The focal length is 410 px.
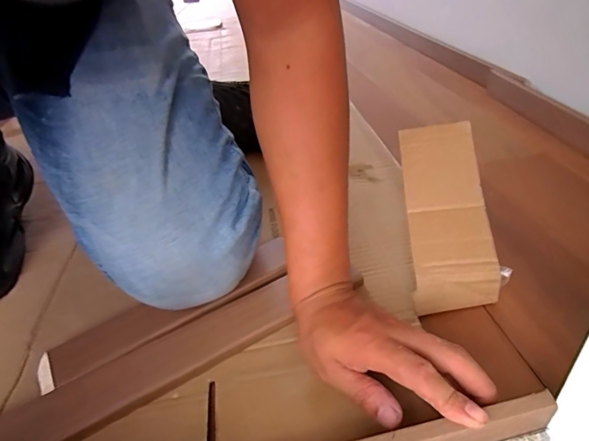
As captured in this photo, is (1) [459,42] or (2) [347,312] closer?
(2) [347,312]

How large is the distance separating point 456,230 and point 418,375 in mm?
182

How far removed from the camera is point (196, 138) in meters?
0.364

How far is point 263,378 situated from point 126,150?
0.725 feet

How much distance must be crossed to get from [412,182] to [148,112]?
0.268 m

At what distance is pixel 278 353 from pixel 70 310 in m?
0.228

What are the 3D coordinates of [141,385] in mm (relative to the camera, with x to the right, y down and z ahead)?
(-128, 139, 360)

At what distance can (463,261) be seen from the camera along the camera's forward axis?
386mm

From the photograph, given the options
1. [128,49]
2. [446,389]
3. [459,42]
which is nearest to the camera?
[446,389]

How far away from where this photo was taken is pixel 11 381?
0.383 metres

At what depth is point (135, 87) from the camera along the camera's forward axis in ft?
1.167

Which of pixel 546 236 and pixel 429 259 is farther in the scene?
pixel 546 236

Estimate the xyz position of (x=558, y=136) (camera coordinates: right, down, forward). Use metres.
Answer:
(0.442, -0.140, 0.646)

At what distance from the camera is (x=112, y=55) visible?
1.193ft

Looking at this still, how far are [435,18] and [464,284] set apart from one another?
0.935m

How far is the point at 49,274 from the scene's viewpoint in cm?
48.5

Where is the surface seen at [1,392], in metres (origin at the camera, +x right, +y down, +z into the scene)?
(-0.250, 0.147, 0.376)

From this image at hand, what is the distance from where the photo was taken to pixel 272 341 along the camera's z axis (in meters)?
0.384

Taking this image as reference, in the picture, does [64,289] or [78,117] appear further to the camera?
[64,289]

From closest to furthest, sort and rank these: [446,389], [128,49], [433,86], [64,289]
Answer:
[446,389] < [128,49] < [64,289] < [433,86]

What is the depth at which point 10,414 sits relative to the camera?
1.173 feet

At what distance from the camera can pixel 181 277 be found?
1.100 feet

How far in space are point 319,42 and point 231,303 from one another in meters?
0.256
